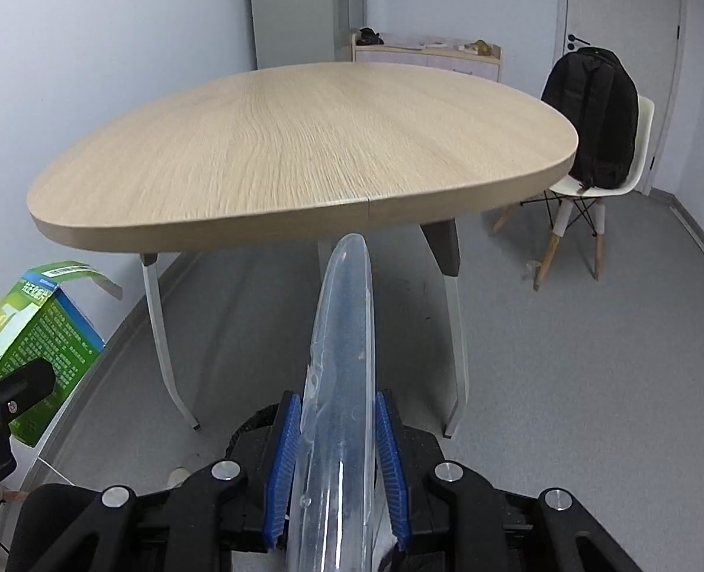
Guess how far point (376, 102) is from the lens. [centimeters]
roughly 40.8cm
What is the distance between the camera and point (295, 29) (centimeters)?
roughly 131.2cm
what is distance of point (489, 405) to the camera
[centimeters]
roughly 89.8cm
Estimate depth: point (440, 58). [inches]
roughly 63.2in
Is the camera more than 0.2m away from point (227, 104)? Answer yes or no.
yes
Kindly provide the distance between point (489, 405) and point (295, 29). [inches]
roughly 64.4in
